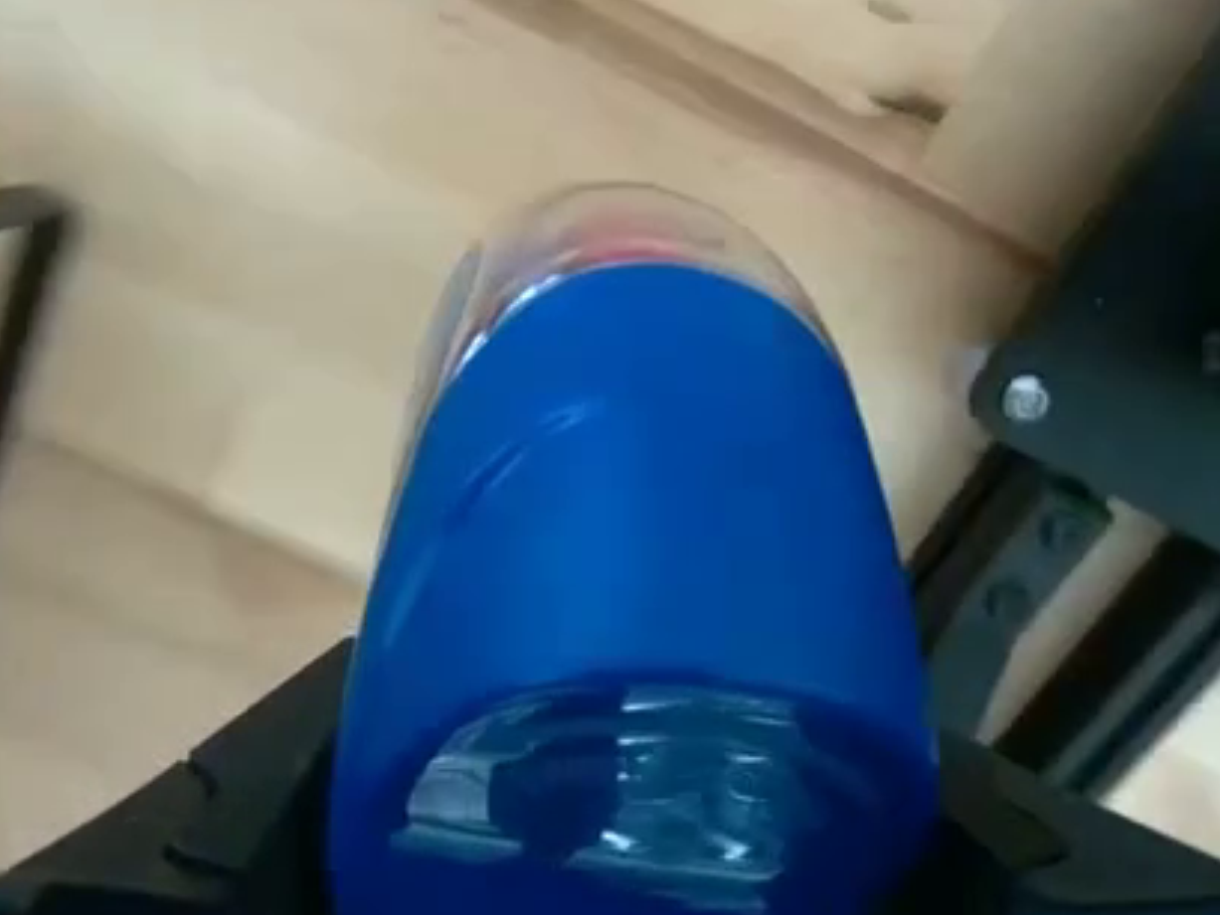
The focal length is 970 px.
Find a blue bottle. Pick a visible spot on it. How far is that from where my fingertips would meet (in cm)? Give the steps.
Where the fingertips would meet: at (575, 673), depth ≈ 10.9 cm
Blue bottle: at (636, 758), depth ≈ 5.8 cm
Forward = object depth - fingertip depth = 5.8 - 10.9 = -5.1 cm
Right of the fingertips ≈ -0.1 cm
Down from the fingertips ≈ -0.4 cm
Distance = √(forward² + right² + down²) = √((-5.1)² + (-0.1)² + (-0.4)²) = 5.1 cm
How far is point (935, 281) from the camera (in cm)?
21.4
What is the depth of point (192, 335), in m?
0.219
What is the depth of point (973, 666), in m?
0.217
